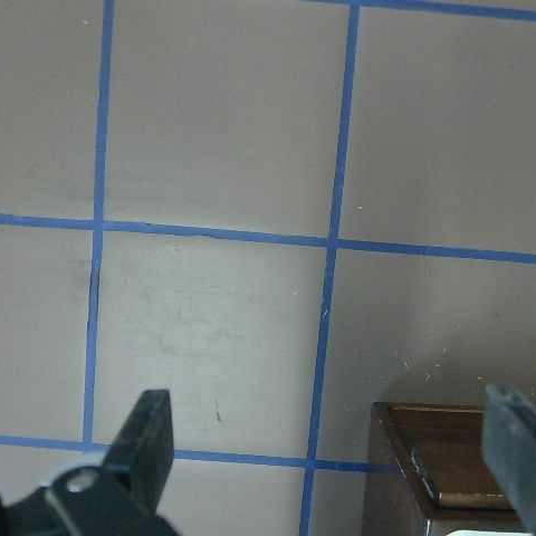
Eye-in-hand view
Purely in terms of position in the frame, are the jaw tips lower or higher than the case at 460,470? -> The jaw tips are higher in the frame.
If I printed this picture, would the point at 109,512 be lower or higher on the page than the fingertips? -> In the picture, the point at 109,512 appears lower than the fingertips.
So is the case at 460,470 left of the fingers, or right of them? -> The answer is right.
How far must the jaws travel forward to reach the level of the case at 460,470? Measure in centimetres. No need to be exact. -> Close to 22 centimetres.
